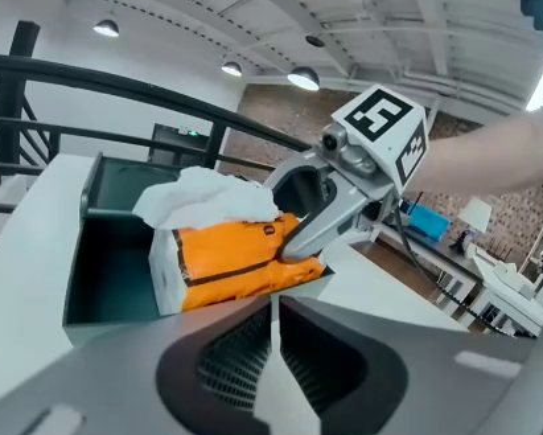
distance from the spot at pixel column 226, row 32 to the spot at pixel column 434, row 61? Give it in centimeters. Roughly 335.9 cm.
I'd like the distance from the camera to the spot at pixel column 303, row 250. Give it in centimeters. Around 16.8 cm.
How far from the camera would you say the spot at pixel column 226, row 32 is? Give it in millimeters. About 2615 mm from the camera.
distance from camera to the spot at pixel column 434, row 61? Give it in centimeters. Around 176.6 cm.
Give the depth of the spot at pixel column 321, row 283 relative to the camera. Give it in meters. I'd estimate 0.214 m.
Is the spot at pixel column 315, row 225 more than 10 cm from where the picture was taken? Yes.
